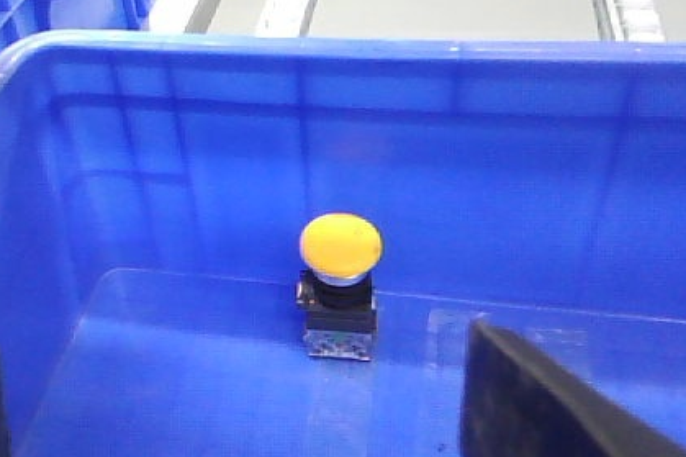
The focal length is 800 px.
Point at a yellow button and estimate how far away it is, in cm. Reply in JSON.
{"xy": [339, 243], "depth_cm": 36.4}
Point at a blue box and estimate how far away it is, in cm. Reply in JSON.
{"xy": [99, 218], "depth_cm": 43.8}
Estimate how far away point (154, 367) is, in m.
0.41
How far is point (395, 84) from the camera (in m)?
0.34
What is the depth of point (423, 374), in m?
0.39
